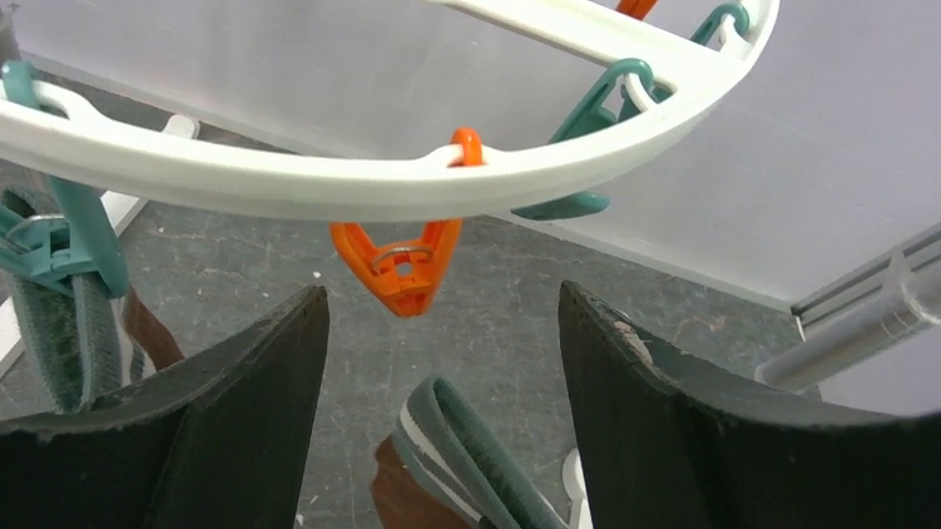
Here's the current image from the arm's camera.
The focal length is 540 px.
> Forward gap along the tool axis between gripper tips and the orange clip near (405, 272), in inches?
0.3
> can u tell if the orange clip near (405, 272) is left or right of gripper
left
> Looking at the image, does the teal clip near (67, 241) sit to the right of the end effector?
Nope.
